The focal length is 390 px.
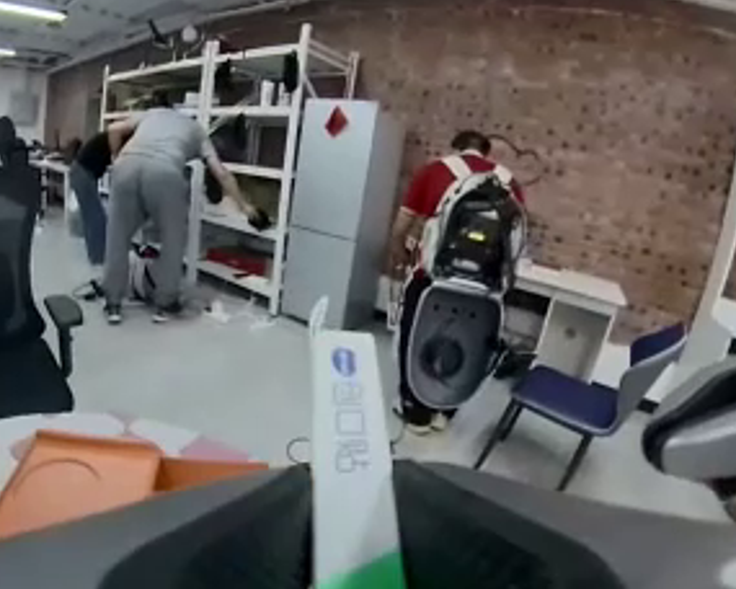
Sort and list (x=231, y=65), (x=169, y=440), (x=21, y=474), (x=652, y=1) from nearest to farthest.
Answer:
1. (x=21, y=474)
2. (x=169, y=440)
3. (x=652, y=1)
4. (x=231, y=65)

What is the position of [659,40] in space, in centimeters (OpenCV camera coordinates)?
(180.1, -151.2, 180.6)

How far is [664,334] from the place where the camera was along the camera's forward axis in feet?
4.176

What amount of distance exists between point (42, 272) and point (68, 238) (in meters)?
1.277

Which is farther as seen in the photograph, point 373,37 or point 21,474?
point 373,37

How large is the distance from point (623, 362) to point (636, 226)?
2.847ft

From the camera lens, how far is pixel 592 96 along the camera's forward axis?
82.70 inches

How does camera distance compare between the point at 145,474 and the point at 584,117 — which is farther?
the point at 584,117

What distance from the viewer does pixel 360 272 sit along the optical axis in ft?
8.473

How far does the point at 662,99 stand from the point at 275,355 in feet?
9.177

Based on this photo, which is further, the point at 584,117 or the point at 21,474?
the point at 584,117

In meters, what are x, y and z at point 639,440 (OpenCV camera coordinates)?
(1.545, 0.834, 1.931)

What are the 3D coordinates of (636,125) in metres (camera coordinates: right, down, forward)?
(1.652, -1.010, 2.020)

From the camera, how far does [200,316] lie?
251.2 cm

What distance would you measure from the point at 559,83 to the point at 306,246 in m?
1.963

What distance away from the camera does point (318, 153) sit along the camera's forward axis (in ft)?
7.740

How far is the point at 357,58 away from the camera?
8.809ft

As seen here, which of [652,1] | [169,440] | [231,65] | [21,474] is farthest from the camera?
[231,65]

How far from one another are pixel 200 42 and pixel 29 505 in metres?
3.681

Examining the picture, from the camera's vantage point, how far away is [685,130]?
1.886 meters

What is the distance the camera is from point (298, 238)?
2553 millimetres

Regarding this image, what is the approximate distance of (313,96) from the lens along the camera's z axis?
246.7 cm

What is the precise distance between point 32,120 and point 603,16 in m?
7.746
